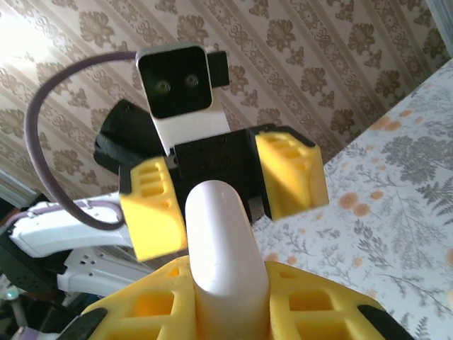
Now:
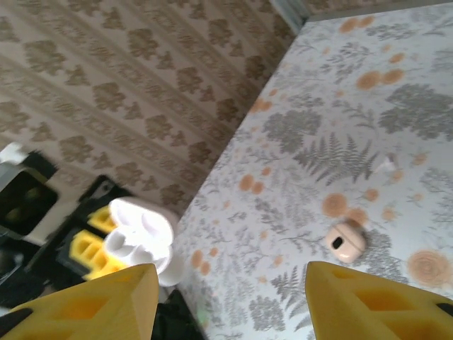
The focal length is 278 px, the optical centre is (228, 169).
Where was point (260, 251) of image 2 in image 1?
[348, 277]
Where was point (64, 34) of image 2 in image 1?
[214, 13]
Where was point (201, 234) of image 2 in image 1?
[282, 238]
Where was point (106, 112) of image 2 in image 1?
[226, 94]
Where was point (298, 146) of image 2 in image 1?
[427, 178]
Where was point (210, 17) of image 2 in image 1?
[357, 20]
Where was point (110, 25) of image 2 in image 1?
[257, 11]
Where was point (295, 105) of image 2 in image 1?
[433, 132]
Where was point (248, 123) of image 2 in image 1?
[365, 140]
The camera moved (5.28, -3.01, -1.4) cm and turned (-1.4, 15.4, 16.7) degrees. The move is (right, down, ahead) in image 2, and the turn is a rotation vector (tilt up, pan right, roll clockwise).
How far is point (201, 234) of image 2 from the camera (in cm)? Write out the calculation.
Same point in image 1: (282, 238)
Lens distortion: small
Without the rotation = (282, 238) rotated by (1.4, -15.4, -16.7) degrees = (224, 222)
Parallax in x = 224 - 201 = 23 px
Pixels from centre = 224 - 228 = -4 px
Depth = (focal length * move right - pixels from centre * move ahead) / parallax = (278 * 5.28 - (-4) * (-1.4)) / 23 = (1467.84 - 5.6) / 23 = 1462.24 / 23 = 63.6 cm
